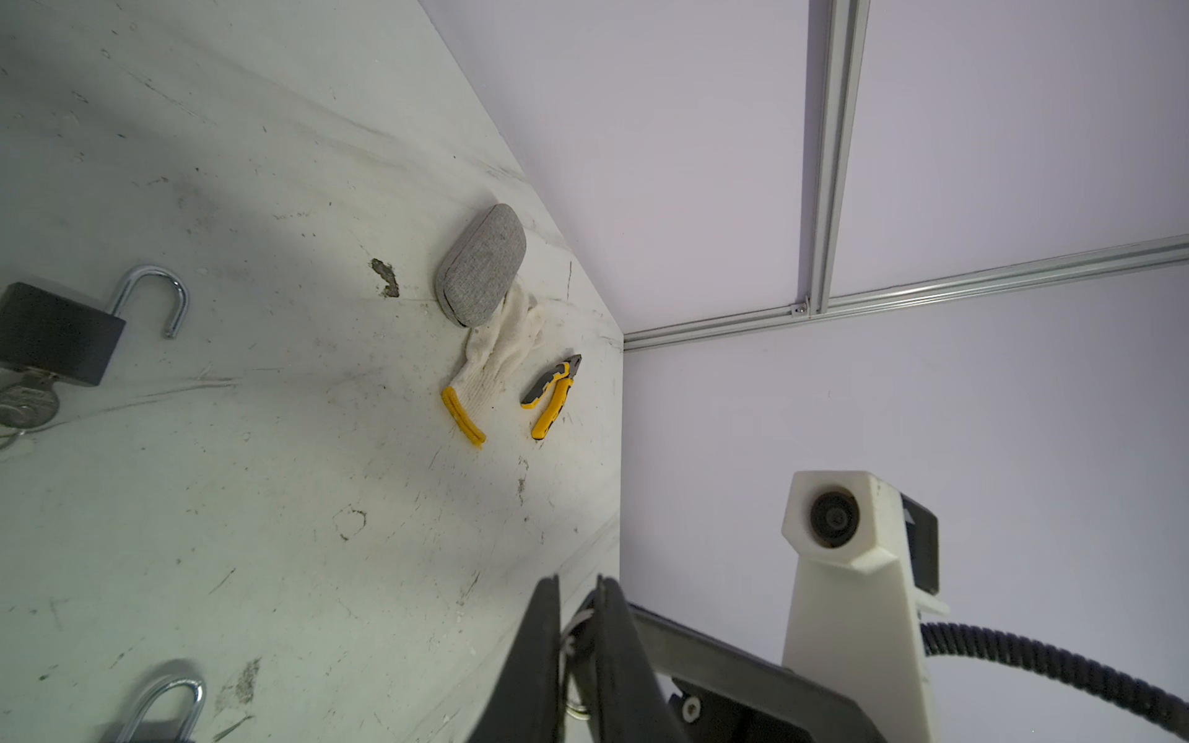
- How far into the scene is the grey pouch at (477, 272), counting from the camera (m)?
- Around 0.382 m.
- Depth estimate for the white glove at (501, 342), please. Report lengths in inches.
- Around 17.4 in.
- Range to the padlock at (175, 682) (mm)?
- Around 186 mm.
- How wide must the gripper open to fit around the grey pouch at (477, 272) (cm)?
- Around 6.3 cm.
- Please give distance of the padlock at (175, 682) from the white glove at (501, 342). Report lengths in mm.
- Around 314 mm.
